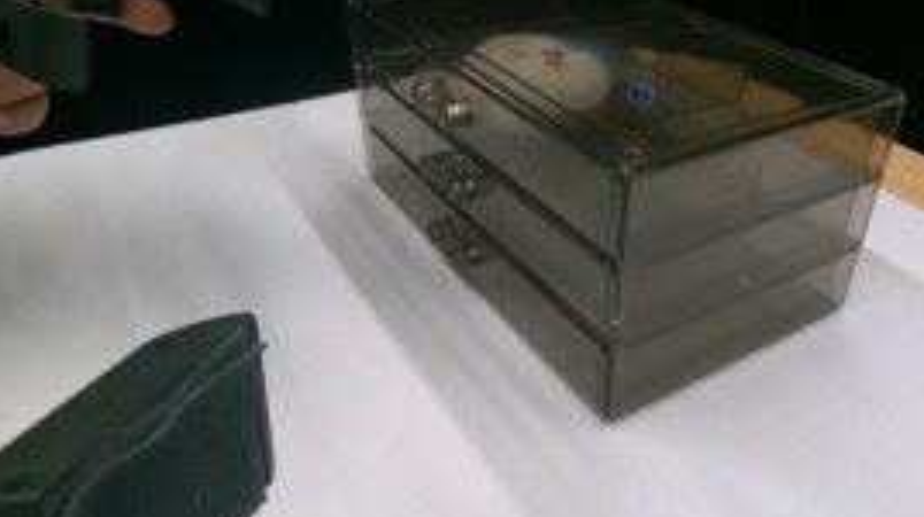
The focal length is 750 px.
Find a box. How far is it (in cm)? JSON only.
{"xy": [629, 156], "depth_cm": 22.6}
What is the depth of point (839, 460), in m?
0.269
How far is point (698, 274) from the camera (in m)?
0.265
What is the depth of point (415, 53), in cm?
32.4
